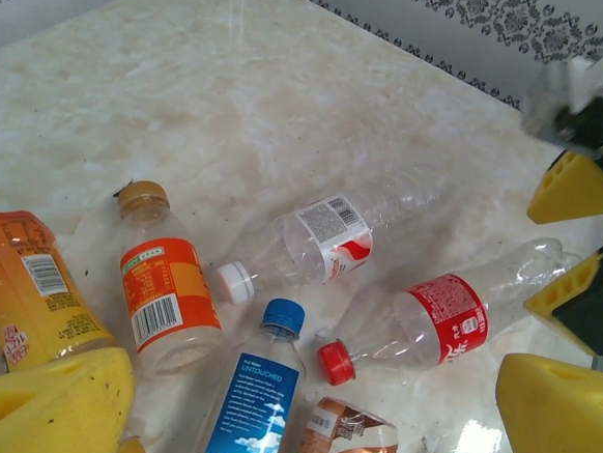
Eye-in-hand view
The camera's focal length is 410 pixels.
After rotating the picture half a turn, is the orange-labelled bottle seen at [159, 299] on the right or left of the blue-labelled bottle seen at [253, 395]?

Right

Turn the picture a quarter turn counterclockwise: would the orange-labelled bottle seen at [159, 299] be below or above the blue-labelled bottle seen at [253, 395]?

Below

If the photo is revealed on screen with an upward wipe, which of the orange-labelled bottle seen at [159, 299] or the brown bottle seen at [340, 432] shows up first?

The brown bottle

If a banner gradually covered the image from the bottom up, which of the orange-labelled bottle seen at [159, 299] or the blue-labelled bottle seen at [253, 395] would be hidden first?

The blue-labelled bottle

